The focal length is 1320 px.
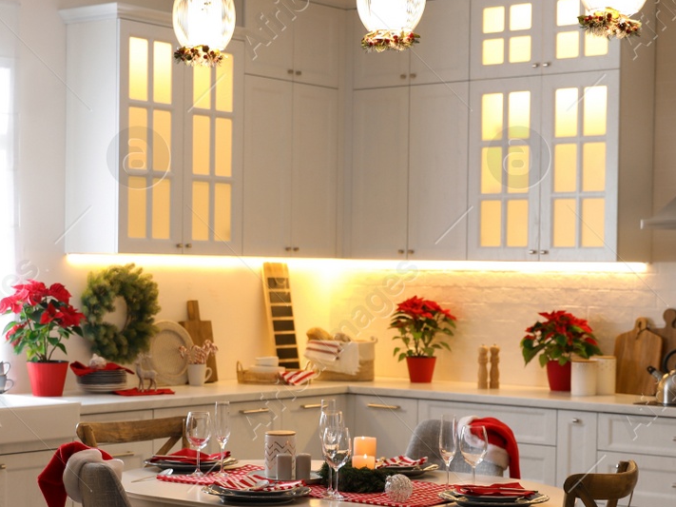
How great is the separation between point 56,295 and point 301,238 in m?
1.65

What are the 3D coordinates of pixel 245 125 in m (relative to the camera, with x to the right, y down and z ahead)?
(-0.46, -0.64, 6.71)

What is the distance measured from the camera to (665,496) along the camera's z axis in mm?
5776

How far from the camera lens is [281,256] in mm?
6937

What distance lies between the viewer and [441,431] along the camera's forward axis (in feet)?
16.0

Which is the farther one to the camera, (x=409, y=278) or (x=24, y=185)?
(x=409, y=278)

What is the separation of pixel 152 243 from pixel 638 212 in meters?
2.33

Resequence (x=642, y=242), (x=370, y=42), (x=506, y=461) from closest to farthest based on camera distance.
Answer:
(x=370, y=42)
(x=506, y=461)
(x=642, y=242)

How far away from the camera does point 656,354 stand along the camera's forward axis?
21.0 ft

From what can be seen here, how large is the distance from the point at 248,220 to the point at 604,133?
180cm

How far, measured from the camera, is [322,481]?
412 centimetres

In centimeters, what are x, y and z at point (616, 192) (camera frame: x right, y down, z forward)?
(132, -28, 630)

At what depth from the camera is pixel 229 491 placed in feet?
12.3

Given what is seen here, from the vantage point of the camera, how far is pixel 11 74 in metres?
6.03

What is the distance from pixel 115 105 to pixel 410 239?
180 centimetres

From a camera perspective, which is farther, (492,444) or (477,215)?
(477,215)

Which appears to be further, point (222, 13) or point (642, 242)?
point (642, 242)

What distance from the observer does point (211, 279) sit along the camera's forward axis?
6.87 meters

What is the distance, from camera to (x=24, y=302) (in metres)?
5.78

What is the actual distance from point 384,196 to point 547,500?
3.52m

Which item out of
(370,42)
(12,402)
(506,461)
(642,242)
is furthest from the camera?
(642,242)

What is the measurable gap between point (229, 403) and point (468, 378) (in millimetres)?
1594

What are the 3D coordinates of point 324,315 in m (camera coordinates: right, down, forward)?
(-0.08, 0.35, 7.56)
